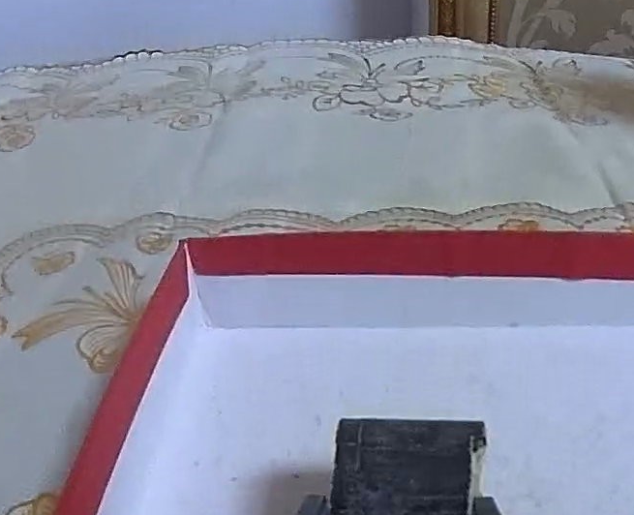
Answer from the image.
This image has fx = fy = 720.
**Question:** How far away does the spot at pixel <388, 115> sit from the point where this was shot?
**Answer:** 42.1 cm.

**Question:** With the spot at pixel <547, 506> as zero, what's the depth of the spot at pixel <83, 283>?
**Answer:** 11.3 cm.

**Question:** I want to know how far the spot at pixel <236, 371> is from the camera.
**Answer:** 22.7 cm.

